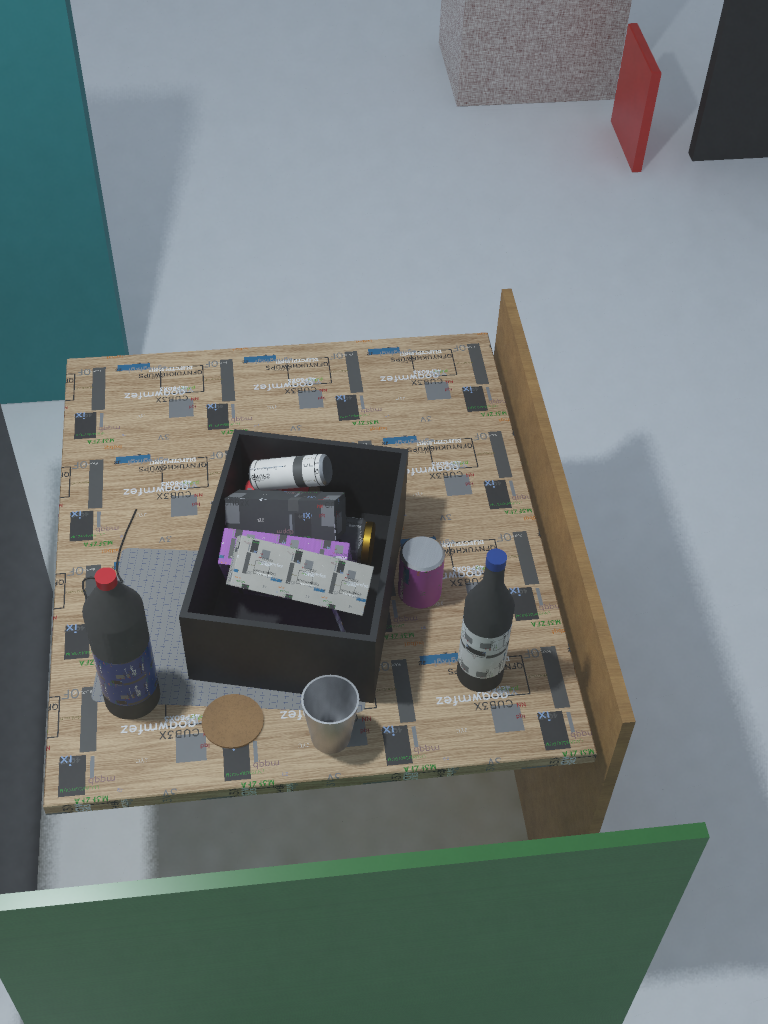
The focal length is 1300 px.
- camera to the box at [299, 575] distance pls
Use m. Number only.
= 1.94
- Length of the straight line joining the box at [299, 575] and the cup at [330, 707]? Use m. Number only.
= 0.22
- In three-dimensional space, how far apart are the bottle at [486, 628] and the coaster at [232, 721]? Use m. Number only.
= 0.43
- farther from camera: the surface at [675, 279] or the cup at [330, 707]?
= surface at [675, 279]
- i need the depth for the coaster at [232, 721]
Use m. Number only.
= 2.03
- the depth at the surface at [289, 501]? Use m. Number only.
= 2.10
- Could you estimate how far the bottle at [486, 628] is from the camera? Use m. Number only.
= 1.95
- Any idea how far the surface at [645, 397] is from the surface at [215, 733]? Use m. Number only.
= 2.00
